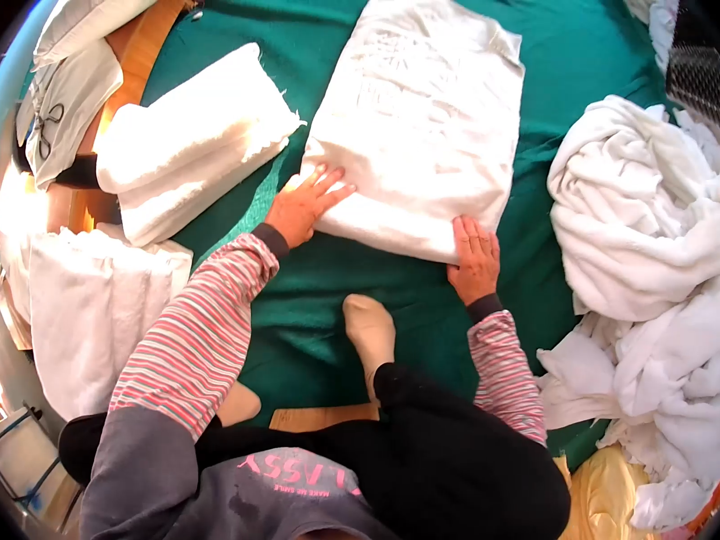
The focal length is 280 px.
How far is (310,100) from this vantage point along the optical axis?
15.60 inches

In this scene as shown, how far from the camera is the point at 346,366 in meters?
0.513

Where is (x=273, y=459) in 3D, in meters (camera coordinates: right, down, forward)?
(-0.086, 0.185, 0.215)

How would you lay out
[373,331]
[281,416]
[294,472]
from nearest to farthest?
1. [294,472]
2. [373,331]
3. [281,416]

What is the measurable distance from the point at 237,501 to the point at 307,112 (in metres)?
0.515

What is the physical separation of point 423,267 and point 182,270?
0.448 metres

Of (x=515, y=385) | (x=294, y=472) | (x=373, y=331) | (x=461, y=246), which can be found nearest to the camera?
(x=294, y=472)

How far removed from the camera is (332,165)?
419 millimetres

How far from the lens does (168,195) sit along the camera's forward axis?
0.340 meters

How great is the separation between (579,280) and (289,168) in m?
0.536

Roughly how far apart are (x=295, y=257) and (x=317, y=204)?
0.113m

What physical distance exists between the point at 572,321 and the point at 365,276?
0.540 metres

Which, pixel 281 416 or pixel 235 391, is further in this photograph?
pixel 281 416

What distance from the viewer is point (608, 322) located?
40.1 centimetres

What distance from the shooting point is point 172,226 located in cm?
40.2

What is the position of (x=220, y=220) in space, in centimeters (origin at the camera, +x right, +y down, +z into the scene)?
(-25.1, -8.9, 44.6)

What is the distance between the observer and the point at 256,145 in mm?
351

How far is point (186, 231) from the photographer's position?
17.48 inches

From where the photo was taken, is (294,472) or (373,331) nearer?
(294,472)

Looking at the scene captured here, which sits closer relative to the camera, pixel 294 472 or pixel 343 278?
pixel 294 472

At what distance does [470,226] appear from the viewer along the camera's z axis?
42.9 cm

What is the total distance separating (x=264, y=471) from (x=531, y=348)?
1.951 ft

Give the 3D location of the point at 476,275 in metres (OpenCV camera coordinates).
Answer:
(0.181, 0.008, 0.406)
